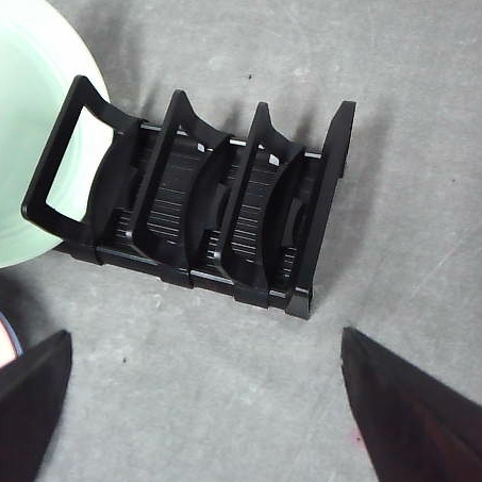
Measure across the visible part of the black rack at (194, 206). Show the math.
Real span ≈ 17.8 cm
Edge pixels: (47, 143), (329, 210)
Span in the image = √((329 − 47)² + (210 − 143)²) = 290 px
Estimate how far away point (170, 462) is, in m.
0.306
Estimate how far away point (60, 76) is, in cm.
35.4
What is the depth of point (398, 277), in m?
0.315
